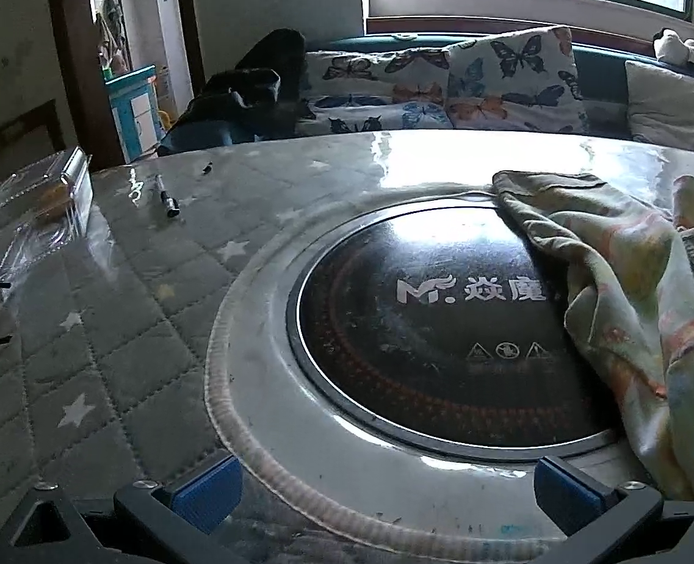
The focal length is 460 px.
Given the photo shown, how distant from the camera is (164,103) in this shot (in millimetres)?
3548

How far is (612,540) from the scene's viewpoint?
0.06 metres

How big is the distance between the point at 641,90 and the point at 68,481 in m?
2.17

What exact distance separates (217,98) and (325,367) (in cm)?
136.3

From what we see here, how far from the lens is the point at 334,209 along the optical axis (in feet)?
1.18

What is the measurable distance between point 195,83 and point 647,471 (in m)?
2.30

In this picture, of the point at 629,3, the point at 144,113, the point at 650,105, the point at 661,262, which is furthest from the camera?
the point at 144,113

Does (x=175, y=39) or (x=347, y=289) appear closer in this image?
(x=347, y=289)

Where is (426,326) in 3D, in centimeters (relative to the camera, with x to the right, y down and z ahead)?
(4.2, 2.3, 23.7)

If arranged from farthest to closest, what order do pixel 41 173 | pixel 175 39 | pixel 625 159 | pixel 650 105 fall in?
pixel 175 39, pixel 650 105, pixel 625 159, pixel 41 173

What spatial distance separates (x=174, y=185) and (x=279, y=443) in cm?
37.4

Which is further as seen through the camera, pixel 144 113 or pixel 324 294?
pixel 144 113

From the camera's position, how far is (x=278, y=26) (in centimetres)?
181.7

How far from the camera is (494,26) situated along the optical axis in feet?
6.50

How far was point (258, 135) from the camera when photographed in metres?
1.43

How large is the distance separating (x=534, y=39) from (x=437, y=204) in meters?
1.66

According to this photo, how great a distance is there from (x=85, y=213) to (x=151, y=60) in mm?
3989

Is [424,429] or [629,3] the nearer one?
[424,429]

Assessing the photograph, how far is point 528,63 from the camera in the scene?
158.4 centimetres

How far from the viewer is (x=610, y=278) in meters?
0.20

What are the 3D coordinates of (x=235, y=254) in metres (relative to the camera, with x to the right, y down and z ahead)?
(-0.080, -0.021, 0.320)

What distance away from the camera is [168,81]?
3.59 meters

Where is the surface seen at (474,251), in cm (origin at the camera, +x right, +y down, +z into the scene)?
(8.4, -2.2, 29.4)
